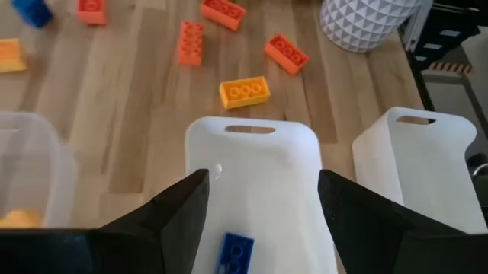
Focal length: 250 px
A robot reported the blue block at 234,259 as the more distant object compared with the orange block at 290,57. Was that report accurate?
(A) no (B) yes
Answer: A
Suppose a depth sensor's output is colored so far things are bright and near things are dark. Which of the orange block at 290,57 or the blue block at 234,259 shows up darker?
(A) the blue block (B) the orange block
Answer: A
